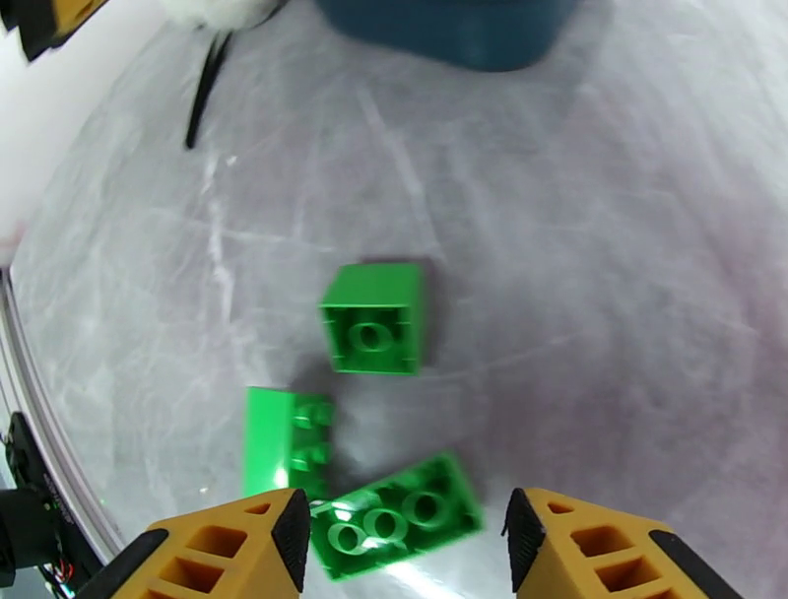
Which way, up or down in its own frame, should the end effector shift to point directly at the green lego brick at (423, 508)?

down

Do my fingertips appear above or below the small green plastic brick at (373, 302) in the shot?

Below

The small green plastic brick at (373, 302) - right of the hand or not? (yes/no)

No

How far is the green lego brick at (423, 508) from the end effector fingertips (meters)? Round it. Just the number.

0.05

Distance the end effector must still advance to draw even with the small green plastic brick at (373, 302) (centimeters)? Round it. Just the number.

6

